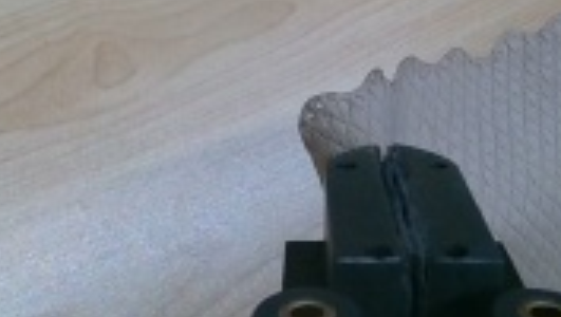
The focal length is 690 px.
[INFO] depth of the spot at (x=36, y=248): 164 mm
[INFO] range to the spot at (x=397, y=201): 91 mm
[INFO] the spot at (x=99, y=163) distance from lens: 177 mm
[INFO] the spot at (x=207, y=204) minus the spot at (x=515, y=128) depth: 51 mm
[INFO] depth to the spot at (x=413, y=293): 78 mm
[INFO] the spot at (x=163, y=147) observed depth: 182 mm
